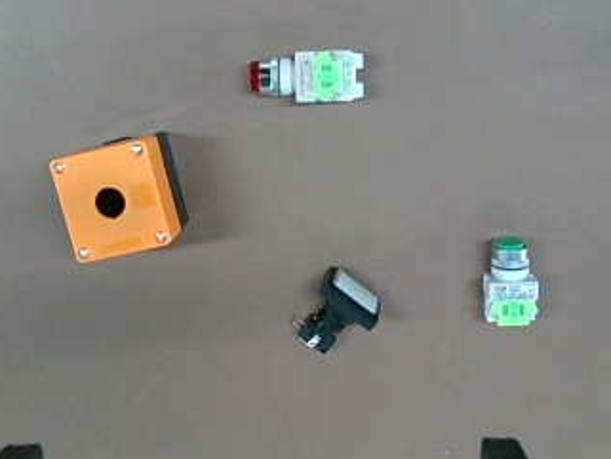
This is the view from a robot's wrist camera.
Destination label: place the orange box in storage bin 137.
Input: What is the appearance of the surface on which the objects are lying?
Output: A plain greyish-brown surface
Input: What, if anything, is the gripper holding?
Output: Nothing
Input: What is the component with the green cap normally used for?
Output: It is a push button that is normally pressed to operate an electrical circuit or machine.
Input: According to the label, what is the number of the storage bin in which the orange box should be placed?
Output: Bin 137
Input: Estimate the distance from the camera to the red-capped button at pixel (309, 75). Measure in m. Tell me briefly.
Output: 0.526 metres from the camera.
